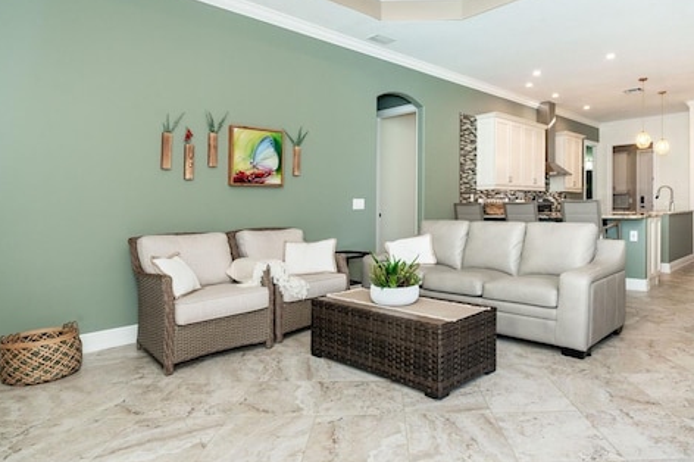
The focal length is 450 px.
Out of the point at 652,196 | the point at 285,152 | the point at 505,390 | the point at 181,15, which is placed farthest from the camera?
the point at 652,196

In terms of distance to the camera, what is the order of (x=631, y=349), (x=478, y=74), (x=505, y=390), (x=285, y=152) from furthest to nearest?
(x=478, y=74) → (x=285, y=152) → (x=631, y=349) → (x=505, y=390)

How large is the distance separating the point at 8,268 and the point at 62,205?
1.68 ft

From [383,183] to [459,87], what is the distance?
1.81 metres

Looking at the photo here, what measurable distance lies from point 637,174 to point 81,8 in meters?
10.1

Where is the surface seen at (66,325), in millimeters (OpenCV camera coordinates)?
(-1855, 630, 3228)

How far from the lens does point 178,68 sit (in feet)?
12.6

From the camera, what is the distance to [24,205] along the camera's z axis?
3.22 meters

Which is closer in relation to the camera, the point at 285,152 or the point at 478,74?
the point at 285,152

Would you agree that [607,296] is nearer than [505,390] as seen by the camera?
No

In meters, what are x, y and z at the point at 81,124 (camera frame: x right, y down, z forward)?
(-1.88, -0.77, 3.41)

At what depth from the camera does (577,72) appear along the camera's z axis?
5978mm

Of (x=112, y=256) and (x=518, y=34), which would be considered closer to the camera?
(x=112, y=256)

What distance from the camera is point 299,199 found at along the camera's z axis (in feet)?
15.3

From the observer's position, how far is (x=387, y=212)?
6961 millimetres

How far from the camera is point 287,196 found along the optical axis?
4592 millimetres

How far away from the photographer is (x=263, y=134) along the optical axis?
434 centimetres

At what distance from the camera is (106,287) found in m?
3.56

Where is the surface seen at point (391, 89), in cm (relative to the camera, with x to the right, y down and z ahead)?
(57, -176, 551)

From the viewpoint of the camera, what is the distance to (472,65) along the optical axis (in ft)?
19.2

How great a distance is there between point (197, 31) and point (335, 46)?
1.55 m

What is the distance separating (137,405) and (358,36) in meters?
4.06

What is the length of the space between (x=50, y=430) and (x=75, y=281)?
1.38m
